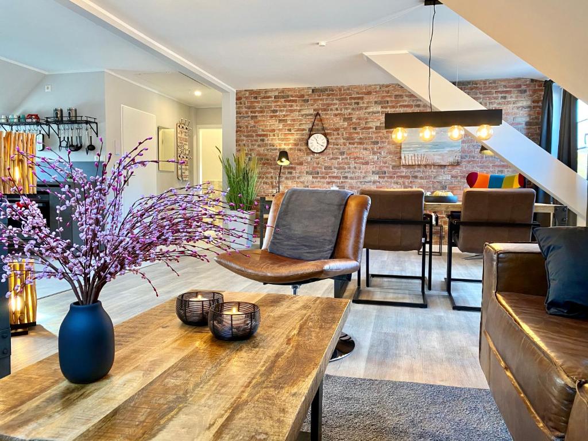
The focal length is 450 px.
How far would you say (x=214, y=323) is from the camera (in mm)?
1265

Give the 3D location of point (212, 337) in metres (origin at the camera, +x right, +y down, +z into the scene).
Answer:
(-0.24, 0.34, 1.29)

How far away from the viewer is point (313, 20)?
4328 mm

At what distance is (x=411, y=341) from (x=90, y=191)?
2.17 metres

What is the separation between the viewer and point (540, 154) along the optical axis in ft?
17.2

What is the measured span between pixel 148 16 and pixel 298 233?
2.82 metres

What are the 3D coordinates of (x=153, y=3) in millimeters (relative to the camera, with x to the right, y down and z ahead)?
(-1232, -1900, 3898)

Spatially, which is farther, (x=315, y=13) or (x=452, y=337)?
(x=315, y=13)

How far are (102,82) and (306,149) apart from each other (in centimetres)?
316

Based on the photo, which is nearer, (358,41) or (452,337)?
(452,337)

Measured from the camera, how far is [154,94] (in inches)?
298

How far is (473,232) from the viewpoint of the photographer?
351cm

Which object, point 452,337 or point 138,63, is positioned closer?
point 452,337

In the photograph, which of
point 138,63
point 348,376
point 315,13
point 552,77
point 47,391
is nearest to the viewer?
point 47,391

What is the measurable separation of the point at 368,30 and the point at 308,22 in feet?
2.24

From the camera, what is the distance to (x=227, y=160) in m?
6.99

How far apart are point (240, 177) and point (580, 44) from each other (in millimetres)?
4946

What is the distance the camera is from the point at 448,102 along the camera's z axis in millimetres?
5406

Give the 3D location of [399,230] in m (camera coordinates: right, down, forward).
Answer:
(0.85, 0.08, 3.59)

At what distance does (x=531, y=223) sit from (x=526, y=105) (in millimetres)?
3831

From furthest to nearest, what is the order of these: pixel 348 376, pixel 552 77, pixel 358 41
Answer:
1. pixel 358 41
2. pixel 552 77
3. pixel 348 376

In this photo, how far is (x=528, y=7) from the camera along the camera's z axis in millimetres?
2498

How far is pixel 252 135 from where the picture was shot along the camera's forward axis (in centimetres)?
741
